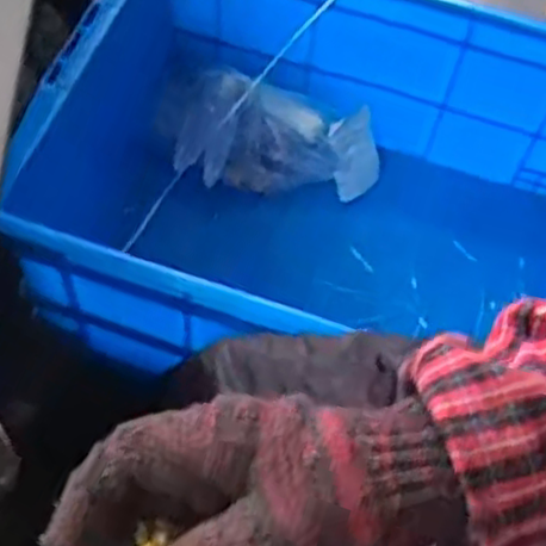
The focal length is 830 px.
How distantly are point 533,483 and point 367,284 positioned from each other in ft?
2.190

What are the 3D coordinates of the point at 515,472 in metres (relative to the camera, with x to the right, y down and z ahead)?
(0.089, 0.073, 0.307)

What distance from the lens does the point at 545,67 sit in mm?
888

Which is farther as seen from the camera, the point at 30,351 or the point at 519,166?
the point at 519,166

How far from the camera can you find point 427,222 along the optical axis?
1033mm

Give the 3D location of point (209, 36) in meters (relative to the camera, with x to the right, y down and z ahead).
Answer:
(-0.078, -0.288, 0.999)

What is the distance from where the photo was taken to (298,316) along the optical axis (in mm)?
671

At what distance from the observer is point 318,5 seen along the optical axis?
0.907 m

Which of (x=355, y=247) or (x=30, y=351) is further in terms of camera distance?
(x=355, y=247)

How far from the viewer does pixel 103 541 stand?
30.8 centimetres

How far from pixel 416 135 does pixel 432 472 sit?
2.507 ft

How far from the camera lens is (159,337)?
0.802 meters

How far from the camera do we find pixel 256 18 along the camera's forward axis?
0.956 m

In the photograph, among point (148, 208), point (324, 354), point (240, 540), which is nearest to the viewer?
point (240, 540)

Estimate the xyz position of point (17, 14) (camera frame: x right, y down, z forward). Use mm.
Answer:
(-170, -172, 550)

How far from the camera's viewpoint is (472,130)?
3.272 ft

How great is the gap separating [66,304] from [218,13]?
39.7cm

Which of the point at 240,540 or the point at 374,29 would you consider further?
the point at 374,29

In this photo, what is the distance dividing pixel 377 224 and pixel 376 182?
51 mm

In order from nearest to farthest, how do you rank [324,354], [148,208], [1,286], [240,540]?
1. [240,540]
2. [324,354]
3. [1,286]
4. [148,208]

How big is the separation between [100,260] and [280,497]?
1.440 ft

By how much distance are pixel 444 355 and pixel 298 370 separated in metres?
0.235

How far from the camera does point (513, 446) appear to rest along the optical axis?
30.6 cm
